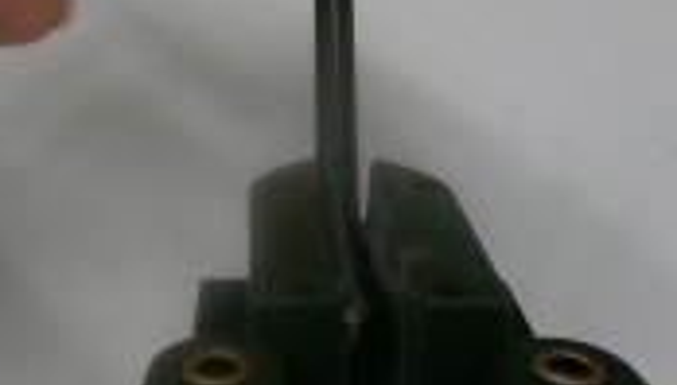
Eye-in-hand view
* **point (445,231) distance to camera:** 0.09 meters
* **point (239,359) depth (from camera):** 0.07 meters
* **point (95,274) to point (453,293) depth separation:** 0.15 meters
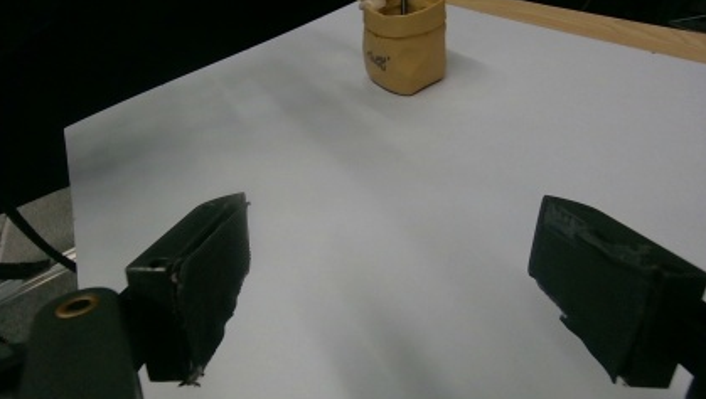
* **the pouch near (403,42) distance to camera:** 0.32 meters
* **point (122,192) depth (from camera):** 0.33 meters
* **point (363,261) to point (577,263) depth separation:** 0.16 meters
